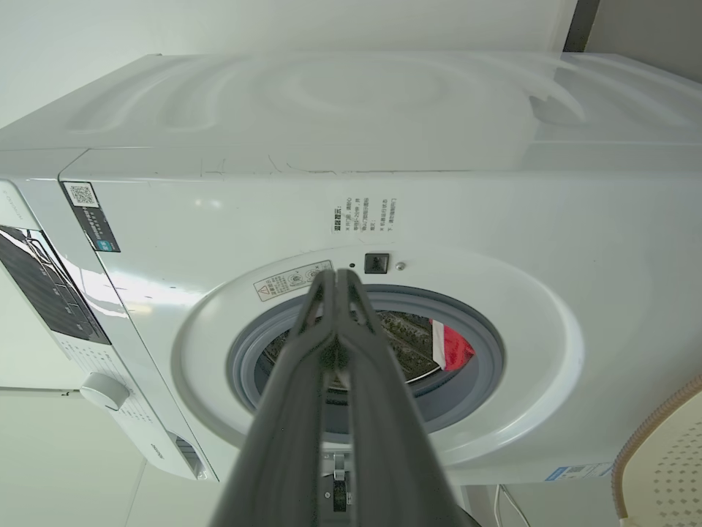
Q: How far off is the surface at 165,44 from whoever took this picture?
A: It's roughly 68.9 cm from the lens.
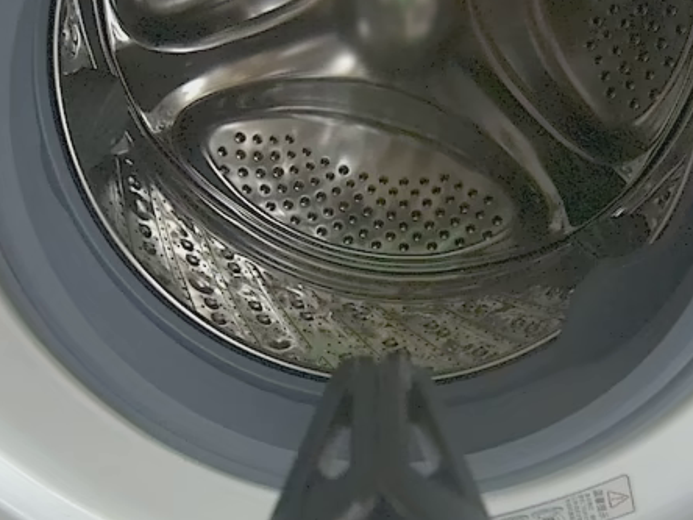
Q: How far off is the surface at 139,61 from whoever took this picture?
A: It's roughly 69.9 cm from the lens.
